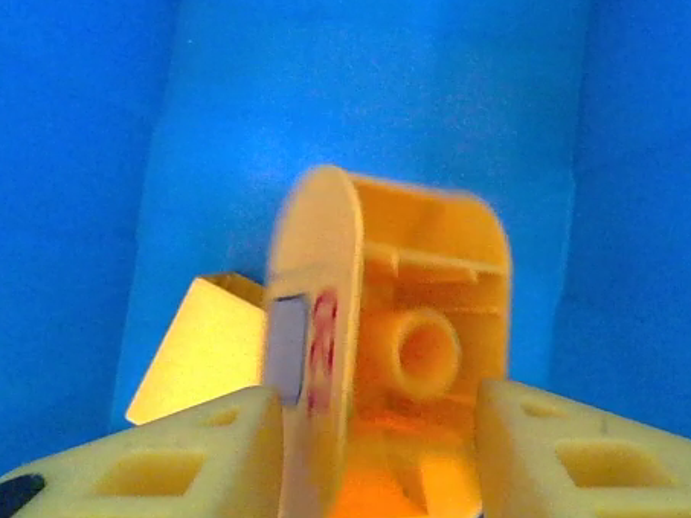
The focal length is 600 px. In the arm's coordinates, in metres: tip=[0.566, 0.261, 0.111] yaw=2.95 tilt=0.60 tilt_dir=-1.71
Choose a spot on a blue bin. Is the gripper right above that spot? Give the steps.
Blue bin: pixel (588, 25)
Going straight down, the gripper lands at: (383, 397)
Error right in the picture ≈ 0.061 m
Error up in the picture ≈ 0.093 m
Picture right, in the arm's axes = (cos(yaw), sin(yaw)) = (cos(2.95), sin(2.95)) = (-0.982, 0.190)
Picture up, in the arm's axes = (-sin(yaw), cos(yaw)) = (-0.190, -0.982)
Move = error right * picture right + error up * picture up = 0.061 * (-0.982, 0.190) + 0.093 * (-0.190, -0.982) = (-0.078, -0.080) m
Goal = tip + move = (0.566, 0.261) + (-0.078, -0.080) = (0.488, 0.181) m
Distance to move = sqrt((-0.078)^2 + (-0.080)^2) = 0.112 m
Lined up (within 0.02 m)? 0.112 >= 0.02, so no
